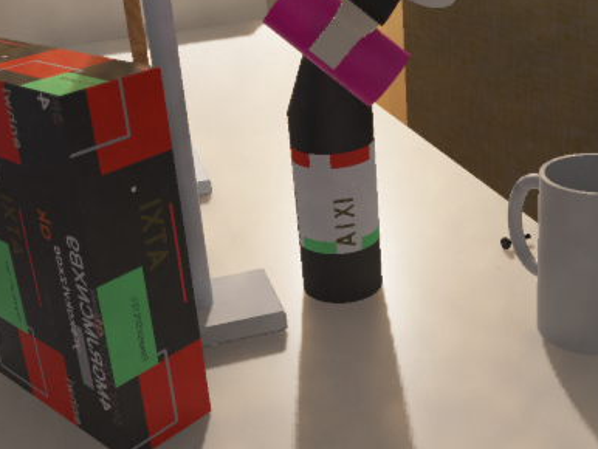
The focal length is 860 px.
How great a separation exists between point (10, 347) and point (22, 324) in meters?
0.037

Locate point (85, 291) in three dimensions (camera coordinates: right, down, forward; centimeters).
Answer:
(-11.0, 3.5, 45.0)

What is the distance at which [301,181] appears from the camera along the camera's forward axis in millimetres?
599

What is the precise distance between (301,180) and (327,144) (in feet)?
0.120

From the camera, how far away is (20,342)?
1.765 feet

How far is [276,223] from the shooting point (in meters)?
0.762

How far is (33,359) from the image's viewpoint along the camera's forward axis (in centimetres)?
53.3

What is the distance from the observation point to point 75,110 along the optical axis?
0.406 metres

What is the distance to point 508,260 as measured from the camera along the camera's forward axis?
66.2cm

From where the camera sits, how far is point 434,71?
5.275 ft

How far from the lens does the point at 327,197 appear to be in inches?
23.31

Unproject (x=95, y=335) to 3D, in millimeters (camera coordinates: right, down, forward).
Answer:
(-107, 58, 460)

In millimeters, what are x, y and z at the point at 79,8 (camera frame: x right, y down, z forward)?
(-391, -385, 1521)

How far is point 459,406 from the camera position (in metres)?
0.507

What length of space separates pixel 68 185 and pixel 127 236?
0.140 ft
